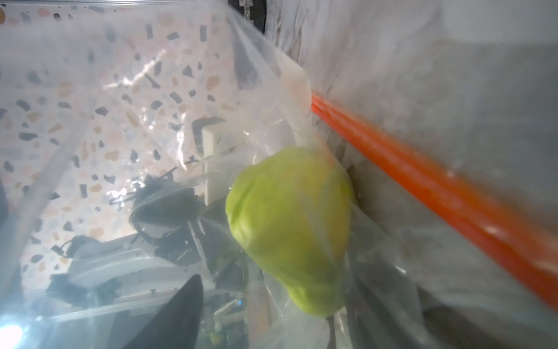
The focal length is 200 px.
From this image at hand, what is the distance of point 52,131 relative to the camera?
56.1cm

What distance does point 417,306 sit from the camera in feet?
0.199

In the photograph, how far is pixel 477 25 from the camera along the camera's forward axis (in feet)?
0.136

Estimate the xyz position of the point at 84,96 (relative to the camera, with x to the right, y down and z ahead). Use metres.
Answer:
(-0.548, -0.205, 0.560)

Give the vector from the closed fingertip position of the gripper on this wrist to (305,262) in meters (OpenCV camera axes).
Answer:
(0.011, -0.018, -0.019)

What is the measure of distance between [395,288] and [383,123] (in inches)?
2.14

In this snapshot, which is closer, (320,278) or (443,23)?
(443,23)

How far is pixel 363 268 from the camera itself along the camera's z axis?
0.086m

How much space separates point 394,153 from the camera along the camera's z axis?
0.063m

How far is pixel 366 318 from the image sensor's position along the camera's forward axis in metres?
0.075

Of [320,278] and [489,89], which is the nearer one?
[489,89]

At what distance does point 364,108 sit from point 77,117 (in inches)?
30.79

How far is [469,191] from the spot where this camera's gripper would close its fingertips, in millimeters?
82

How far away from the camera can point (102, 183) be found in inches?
20.86

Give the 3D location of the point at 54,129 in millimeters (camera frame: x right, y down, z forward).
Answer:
(-634, -118, 561)

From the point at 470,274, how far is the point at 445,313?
0.049 feet

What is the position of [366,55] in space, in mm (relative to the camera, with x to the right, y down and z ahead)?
(35, -42, 75)

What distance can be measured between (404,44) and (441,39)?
0.011 m

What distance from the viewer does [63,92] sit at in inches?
22.36

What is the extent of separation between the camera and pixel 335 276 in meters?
0.079

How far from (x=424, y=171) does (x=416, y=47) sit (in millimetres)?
32

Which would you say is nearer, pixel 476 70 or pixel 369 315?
pixel 476 70

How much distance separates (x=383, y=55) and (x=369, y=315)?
0.282 feet
